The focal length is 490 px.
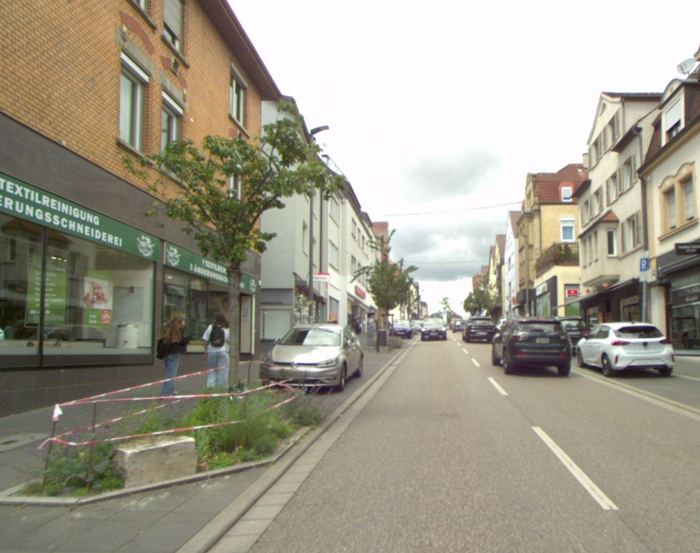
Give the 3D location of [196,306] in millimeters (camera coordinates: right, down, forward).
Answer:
(-4847, 1082, 17274)

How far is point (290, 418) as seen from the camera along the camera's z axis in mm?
7396

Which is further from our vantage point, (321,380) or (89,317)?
(89,317)

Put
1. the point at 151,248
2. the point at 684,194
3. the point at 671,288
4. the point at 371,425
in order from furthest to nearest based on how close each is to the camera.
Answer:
the point at 671,288 → the point at 684,194 → the point at 151,248 → the point at 371,425

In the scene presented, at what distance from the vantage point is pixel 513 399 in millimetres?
9323

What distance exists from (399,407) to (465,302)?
2467 inches

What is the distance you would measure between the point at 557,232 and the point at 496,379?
3402cm

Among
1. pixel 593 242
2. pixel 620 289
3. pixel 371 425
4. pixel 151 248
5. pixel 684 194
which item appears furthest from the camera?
pixel 593 242

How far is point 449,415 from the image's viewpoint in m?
8.14

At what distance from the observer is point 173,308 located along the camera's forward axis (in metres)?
14.5

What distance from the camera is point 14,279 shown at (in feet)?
33.4

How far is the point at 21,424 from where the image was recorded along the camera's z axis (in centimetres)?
812

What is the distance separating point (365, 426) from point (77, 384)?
5319 mm

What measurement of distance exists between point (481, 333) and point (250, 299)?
15.4 m

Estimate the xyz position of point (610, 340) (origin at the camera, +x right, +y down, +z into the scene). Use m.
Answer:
(6.96, 1.65, 11.91)

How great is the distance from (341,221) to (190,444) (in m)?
30.4

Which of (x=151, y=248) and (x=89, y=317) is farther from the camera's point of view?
(x=151, y=248)

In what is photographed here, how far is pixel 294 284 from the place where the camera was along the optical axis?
22191 mm

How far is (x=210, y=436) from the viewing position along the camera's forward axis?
604cm

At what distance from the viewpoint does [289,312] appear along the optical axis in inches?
855

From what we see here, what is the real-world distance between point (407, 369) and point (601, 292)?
48.0ft

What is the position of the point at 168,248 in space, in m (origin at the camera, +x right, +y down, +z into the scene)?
(-4.10, -0.59, 12.65)

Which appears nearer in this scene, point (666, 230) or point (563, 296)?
point (666, 230)
